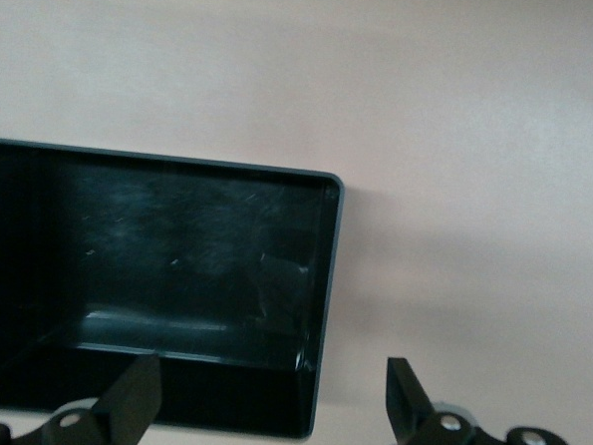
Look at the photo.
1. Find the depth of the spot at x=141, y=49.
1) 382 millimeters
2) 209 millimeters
1
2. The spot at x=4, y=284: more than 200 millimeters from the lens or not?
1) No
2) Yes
2
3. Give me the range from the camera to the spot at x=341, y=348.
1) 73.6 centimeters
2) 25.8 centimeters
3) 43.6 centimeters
3
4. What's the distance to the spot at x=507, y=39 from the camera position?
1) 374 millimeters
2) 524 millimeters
1
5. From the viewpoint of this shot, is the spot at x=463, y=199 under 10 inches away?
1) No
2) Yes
1
